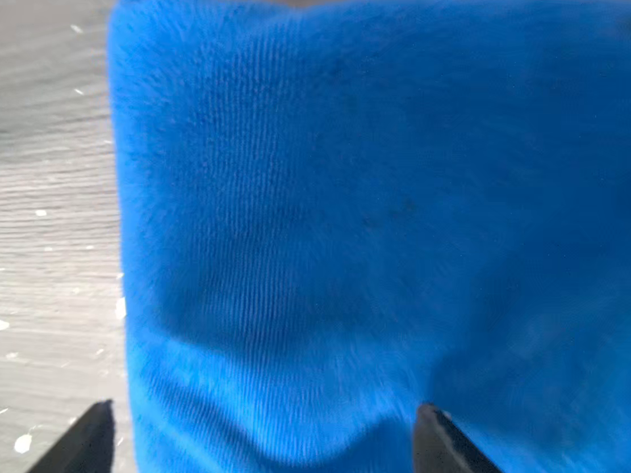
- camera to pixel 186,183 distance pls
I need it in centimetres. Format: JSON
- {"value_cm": 10.3}
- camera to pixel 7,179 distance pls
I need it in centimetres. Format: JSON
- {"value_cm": 13.5}
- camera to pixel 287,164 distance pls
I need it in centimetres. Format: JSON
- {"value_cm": 10.3}
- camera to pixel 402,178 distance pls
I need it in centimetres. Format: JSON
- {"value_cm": 10.6}
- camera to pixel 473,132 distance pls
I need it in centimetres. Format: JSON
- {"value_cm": 10.2}
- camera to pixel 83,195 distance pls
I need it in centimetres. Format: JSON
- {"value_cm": 13.2}
